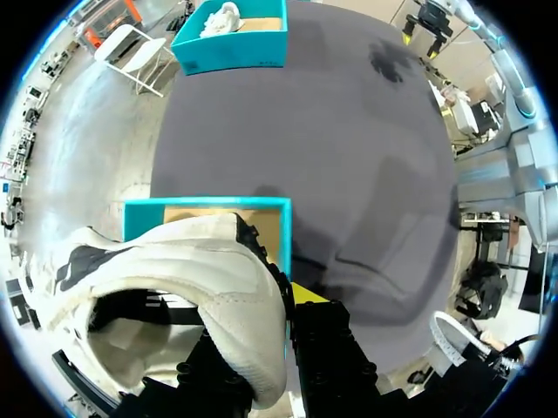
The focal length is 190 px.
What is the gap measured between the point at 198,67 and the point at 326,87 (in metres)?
0.38

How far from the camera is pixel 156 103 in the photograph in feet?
3.83

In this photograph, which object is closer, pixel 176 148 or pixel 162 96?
pixel 176 148

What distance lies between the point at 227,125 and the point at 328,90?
11.47 inches

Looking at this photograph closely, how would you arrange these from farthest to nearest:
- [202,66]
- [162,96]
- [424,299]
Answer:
[162,96] > [424,299] > [202,66]

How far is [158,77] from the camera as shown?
1.05m

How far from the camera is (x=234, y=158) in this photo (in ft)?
1.31

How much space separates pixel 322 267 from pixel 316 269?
1.3cm

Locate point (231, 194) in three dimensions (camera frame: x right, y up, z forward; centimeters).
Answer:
(-10.2, 4.1, 39.6)

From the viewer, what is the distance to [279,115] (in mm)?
405

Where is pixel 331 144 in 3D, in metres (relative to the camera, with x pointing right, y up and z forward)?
(0.130, 0.166, 0.408)

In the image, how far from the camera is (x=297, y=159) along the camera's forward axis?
1.325 ft

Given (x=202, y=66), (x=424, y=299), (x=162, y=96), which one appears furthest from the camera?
(x=162, y=96)

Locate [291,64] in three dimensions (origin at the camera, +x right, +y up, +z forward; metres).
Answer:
(0.041, 0.440, 0.411)

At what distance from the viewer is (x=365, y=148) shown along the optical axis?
1.351 ft

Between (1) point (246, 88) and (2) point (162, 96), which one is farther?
(2) point (162, 96)

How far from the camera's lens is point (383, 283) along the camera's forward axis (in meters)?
0.41

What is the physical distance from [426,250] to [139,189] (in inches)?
67.69

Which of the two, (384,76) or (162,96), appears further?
(162,96)

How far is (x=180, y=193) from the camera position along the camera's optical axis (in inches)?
15.42

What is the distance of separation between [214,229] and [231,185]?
296mm

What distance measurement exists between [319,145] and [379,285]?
38.7cm

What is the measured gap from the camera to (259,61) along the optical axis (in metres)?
0.38
